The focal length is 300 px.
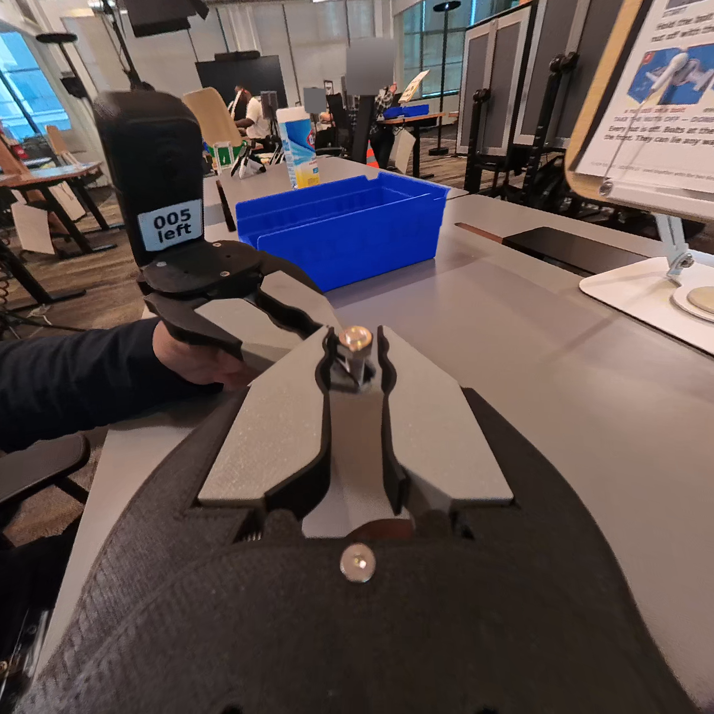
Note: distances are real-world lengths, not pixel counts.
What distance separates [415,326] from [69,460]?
49.4 centimetres

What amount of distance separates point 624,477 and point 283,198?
0.58 metres

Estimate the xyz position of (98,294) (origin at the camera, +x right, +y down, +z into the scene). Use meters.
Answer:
(-2.098, -0.506, 2.433)

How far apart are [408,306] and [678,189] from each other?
25.6 centimetres

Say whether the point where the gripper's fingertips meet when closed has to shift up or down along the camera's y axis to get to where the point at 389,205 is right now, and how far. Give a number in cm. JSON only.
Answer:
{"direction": "up", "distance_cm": 18.6}

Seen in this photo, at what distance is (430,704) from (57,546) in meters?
0.50

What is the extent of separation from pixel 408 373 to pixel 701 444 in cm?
26.0

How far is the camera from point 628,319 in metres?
0.33

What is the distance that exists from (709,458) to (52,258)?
195.07 inches

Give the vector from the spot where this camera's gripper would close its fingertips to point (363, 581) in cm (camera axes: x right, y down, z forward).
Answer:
(0.1, 5.3, -10.2)

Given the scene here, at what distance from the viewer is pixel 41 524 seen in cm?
102.3

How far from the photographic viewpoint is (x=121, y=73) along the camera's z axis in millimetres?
4730

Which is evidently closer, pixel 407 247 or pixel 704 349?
pixel 704 349

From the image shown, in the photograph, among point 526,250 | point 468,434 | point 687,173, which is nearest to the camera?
point 468,434

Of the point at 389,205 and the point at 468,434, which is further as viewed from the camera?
the point at 389,205

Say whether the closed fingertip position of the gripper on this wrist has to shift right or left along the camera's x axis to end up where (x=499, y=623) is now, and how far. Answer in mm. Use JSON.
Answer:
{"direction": "right", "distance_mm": 21}

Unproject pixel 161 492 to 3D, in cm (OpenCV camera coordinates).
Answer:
(-4.2, 2.9, 6.4)

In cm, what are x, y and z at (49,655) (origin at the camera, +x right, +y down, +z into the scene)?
(-16.8, 16.4, 16.4)

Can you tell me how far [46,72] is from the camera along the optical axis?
14.498ft

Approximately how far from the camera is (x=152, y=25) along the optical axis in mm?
1121

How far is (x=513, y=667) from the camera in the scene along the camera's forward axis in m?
0.04

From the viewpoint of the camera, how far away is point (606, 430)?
0.23m

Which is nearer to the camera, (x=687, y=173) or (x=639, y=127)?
(x=687, y=173)

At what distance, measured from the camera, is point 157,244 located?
0.19 metres

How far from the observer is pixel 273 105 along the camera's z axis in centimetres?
392.8

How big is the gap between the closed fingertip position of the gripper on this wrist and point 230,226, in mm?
775

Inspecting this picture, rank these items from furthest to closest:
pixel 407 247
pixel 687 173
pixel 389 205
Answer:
pixel 407 247, pixel 389 205, pixel 687 173
